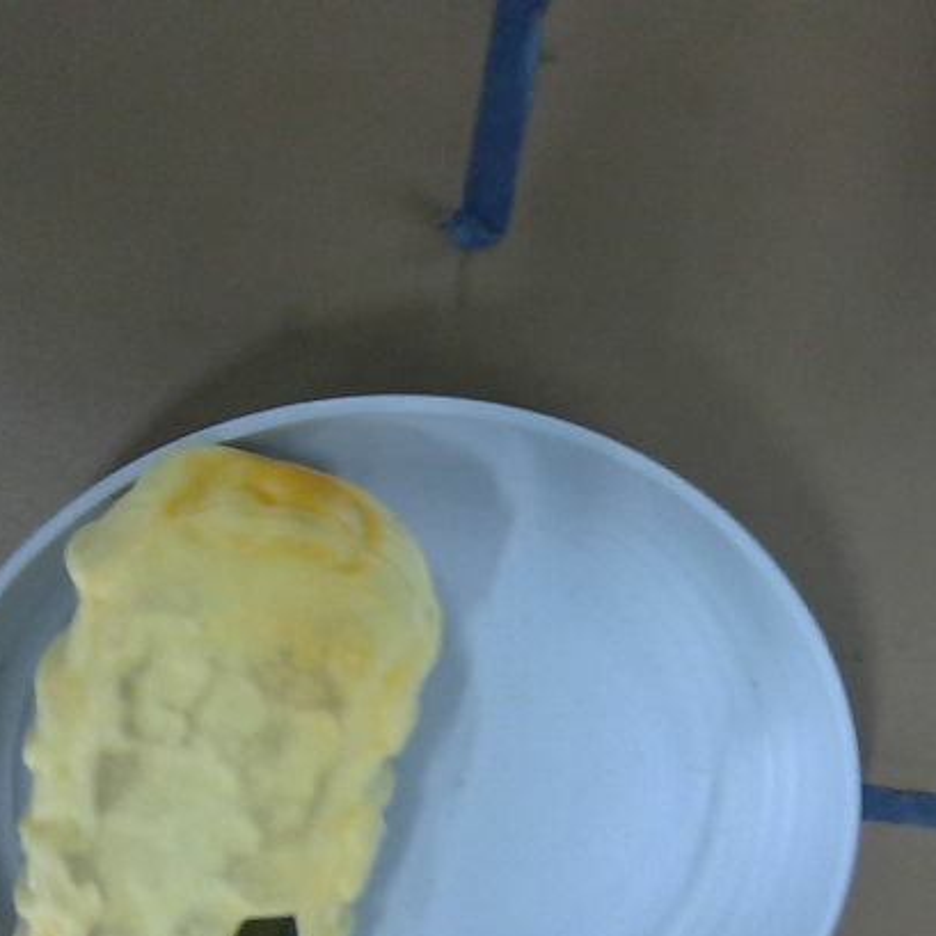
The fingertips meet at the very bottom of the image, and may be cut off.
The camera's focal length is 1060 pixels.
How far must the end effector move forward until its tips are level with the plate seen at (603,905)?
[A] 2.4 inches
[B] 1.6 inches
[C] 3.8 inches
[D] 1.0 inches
C
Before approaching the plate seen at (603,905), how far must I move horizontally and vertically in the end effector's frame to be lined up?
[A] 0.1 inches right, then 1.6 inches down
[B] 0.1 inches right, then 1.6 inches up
A
